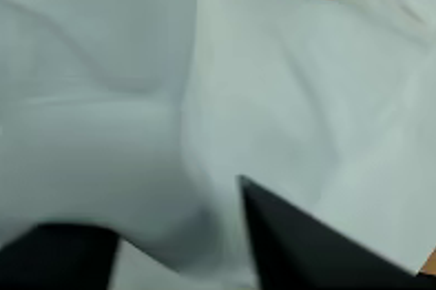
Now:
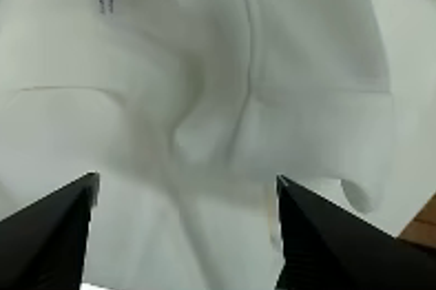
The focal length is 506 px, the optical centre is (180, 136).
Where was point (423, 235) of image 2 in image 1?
out of view
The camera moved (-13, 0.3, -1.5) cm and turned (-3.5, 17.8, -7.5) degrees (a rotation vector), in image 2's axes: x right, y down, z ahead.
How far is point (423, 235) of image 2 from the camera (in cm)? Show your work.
Match in image 1: out of view, so can't triangulate
Depth by eye ≈ 37.0 cm
